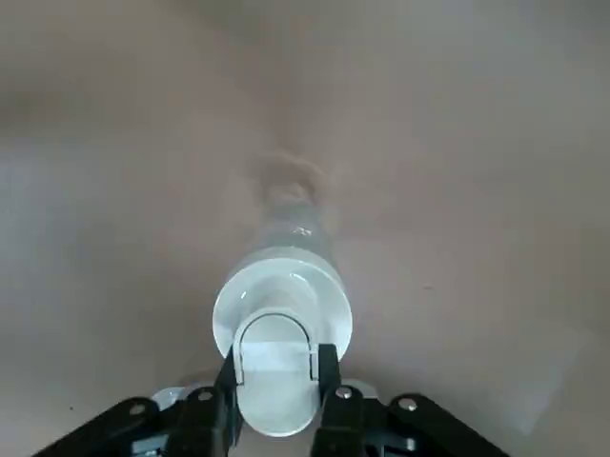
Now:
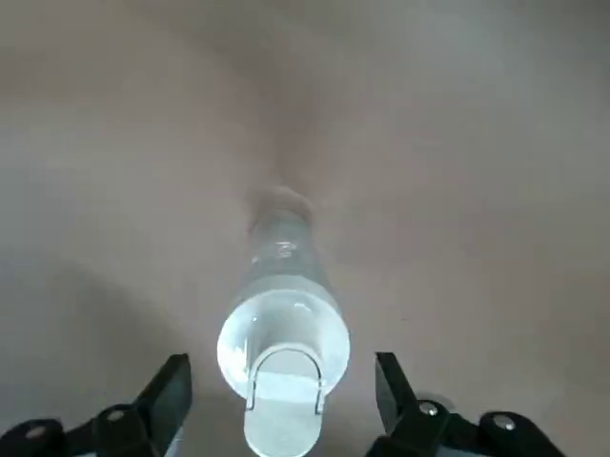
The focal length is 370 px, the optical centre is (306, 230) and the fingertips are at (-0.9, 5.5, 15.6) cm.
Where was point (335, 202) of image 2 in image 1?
[341, 171]
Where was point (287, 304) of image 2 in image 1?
[278, 274]
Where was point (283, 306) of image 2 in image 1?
[274, 275]
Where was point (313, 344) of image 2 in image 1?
[302, 312]
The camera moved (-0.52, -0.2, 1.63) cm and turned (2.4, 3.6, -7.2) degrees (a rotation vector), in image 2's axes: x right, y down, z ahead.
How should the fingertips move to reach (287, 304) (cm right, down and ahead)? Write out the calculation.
Match in image 1: (278, 274)
Lens distortion: too large to triangulate
Estimated depth: about 15.9 cm
Right of the camera = (x - centre x) * depth / focal length = (287 - 306) * 15.9 / 370 = -0.8 cm
Down from the camera = (y - centre y) * depth / focal length = (304 - 230) * 15.9 / 370 = 3.2 cm
Offset = (right, down, depth) - fingertips = (-0.8, 3.2, 15.9) - (-0.9, 5.5, 15.6) = (0.1, -2.3, 0.3) cm
Between the fingers? no
